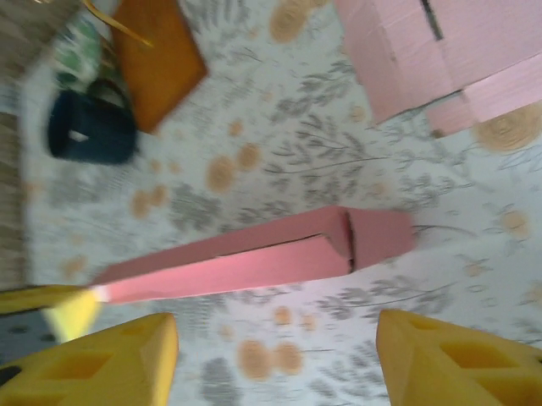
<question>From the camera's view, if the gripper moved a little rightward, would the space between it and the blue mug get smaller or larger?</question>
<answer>Larger</answer>
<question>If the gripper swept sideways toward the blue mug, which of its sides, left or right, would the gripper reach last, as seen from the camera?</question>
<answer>Left</answer>
